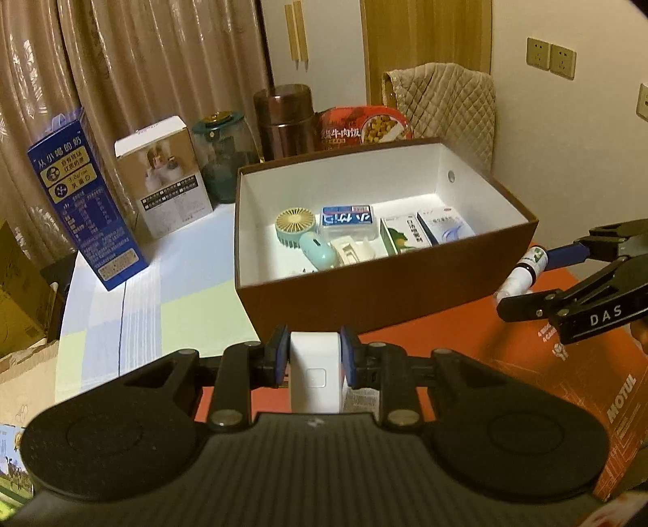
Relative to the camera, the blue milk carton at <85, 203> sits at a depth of 34 centimeters.
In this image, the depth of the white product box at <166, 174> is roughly 46 centimeters.
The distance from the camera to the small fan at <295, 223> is 45 centimeters.
